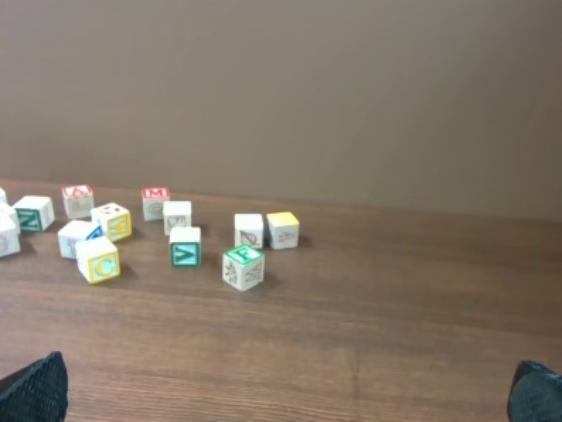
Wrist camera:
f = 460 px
Query: If the green-faced cube @ (184, 235) slid straight toward the gripper, which way would it move across this image, right or left?
Result: Right.
Query: If the baseball cube @ (112, 215) were pushed farther away from the gripper in the camera view, which side of the gripper would it end up on, right or left?
Result: Left.
